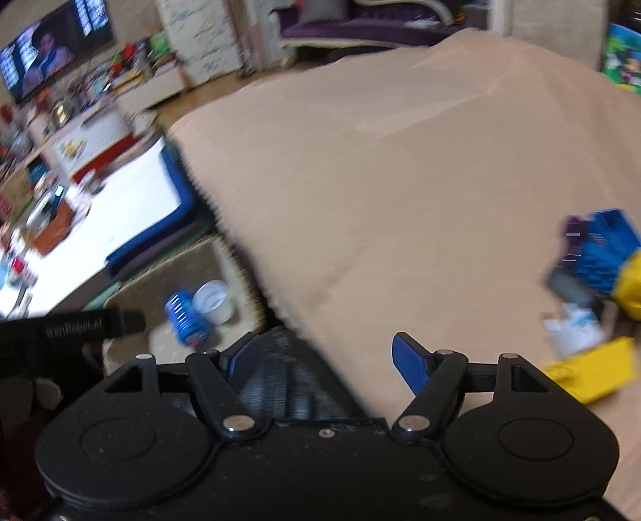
Depth-wise, which is further back, point (217, 69) or the beige cloth at (401, 180)? Answer in a sentence.
Checking point (217, 69) against the beige cloth at (401, 180), the farther from the camera turns out to be point (217, 69).

I want to know how far point (448, 382) is from the camera. I need it in millimeters. Answer in a sentence.
From the viewpoint of this photo, point (448, 382) is 73 millimetres away.

Point (264, 266) closer than point (502, 120)?
yep

How far away does point (92, 272) sit from the point where this was shot, in millimeters? Tell me briefly.
Point (92, 272) lies at roughly 460 millimetres from the camera.

